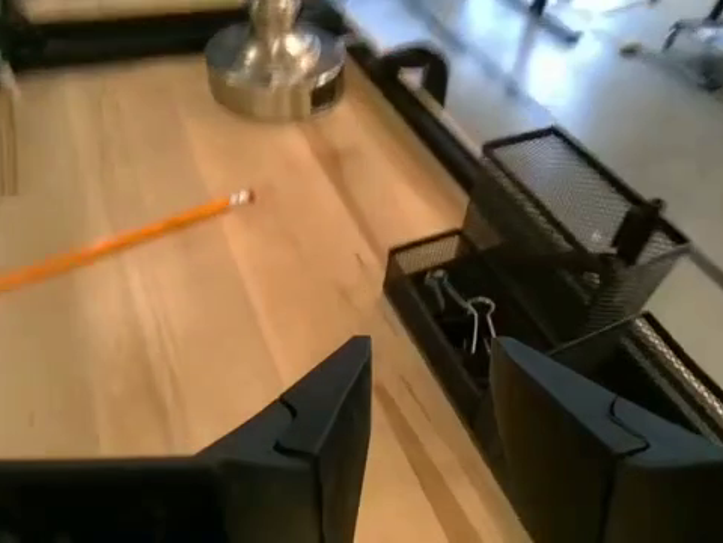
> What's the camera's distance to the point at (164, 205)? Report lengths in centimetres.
35.4 centimetres from the camera.
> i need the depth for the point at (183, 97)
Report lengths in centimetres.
Approximately 44.8 centimetres.
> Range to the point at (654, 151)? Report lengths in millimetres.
I'd estimate 1963 millimetres.
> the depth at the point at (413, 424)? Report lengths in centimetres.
Its depth is about 25.8 centimetres.
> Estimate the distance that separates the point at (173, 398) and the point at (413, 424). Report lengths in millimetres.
Roughly 126 millimetres.
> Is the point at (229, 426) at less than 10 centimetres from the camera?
no
